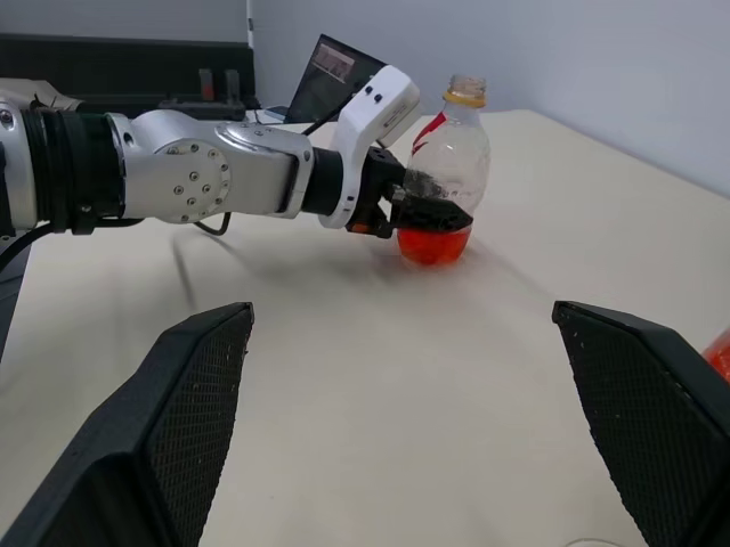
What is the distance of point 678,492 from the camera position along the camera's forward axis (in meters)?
0.065

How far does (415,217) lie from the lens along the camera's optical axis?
13.58 inches

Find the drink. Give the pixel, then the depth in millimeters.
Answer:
(432, 243), 378 millimeters

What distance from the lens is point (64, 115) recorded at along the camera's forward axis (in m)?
0.239

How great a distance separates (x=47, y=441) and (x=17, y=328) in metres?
0.103

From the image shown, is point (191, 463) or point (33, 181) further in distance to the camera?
point (33, 181)

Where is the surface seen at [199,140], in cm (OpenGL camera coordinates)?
(-9.5, 7.8, -26.2)

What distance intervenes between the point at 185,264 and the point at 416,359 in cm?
20.4

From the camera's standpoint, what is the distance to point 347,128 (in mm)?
314

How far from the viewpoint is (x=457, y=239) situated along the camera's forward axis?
38.2 cm

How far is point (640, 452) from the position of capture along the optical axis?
0.073 m

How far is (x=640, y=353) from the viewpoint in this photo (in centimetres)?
7.4

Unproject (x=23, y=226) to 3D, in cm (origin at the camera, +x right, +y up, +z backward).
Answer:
(-17.8, 2.5, -23.4)

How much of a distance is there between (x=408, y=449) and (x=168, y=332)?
0.199 meters

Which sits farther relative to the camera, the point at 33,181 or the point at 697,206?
the point at 697,206

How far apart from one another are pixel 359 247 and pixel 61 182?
23.9cm

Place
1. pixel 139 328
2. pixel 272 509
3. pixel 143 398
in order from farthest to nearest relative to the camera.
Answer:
pixel 139 328, pixel 272 509, pixel 143 398

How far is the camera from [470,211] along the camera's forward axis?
36.5 cm
